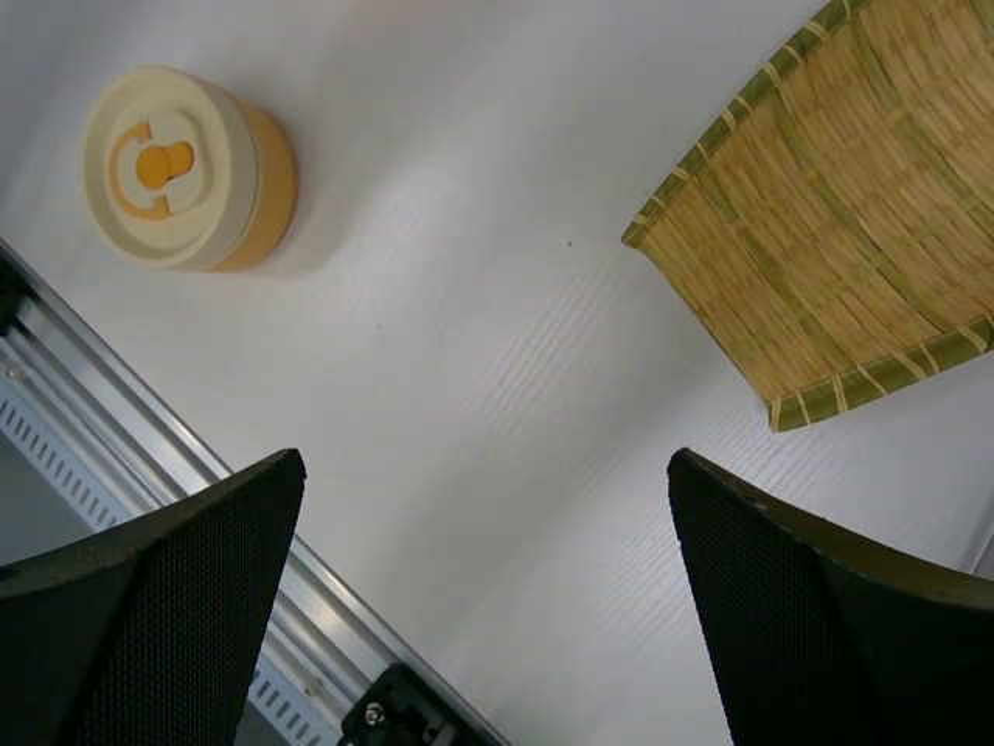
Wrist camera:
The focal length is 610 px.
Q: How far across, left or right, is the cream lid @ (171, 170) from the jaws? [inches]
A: Best guess: 7.2 in to the left.
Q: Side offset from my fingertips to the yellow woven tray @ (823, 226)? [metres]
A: 0.164 m to the right, roughly.
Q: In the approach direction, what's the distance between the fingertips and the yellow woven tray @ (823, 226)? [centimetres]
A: 16.6 cm more.
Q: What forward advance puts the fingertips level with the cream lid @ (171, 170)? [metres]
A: Around 0.236 m forward.
